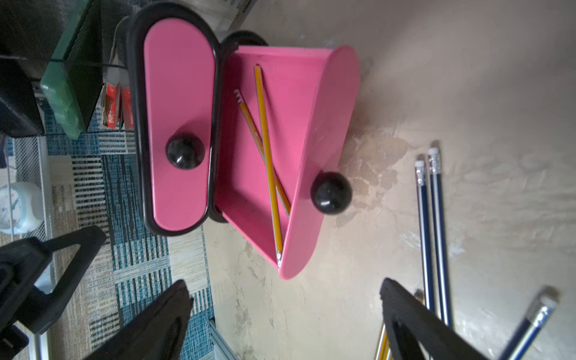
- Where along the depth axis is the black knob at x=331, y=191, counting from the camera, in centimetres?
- 15.0 centimetres.
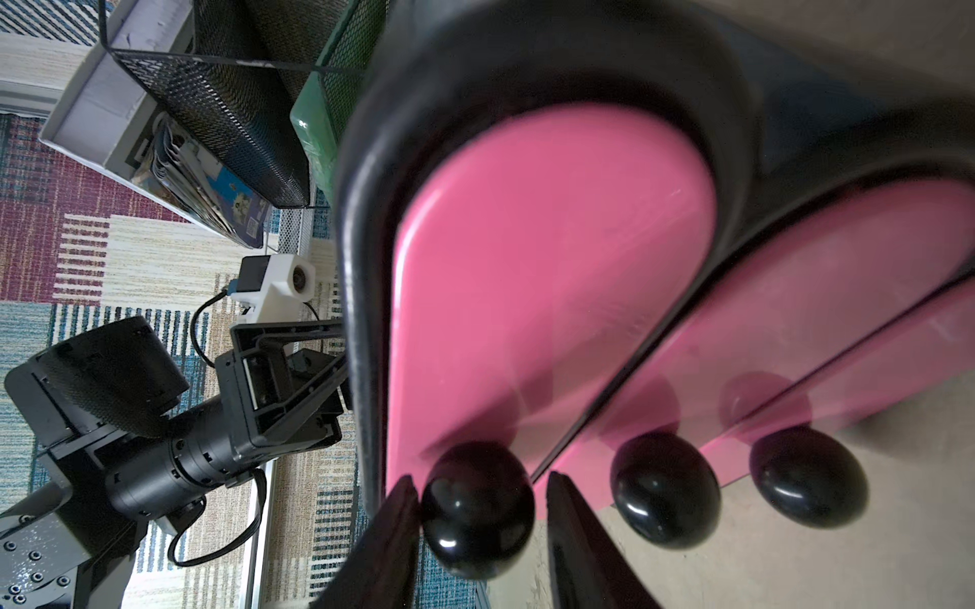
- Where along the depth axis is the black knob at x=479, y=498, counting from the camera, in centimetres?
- 8.3 centimetres.
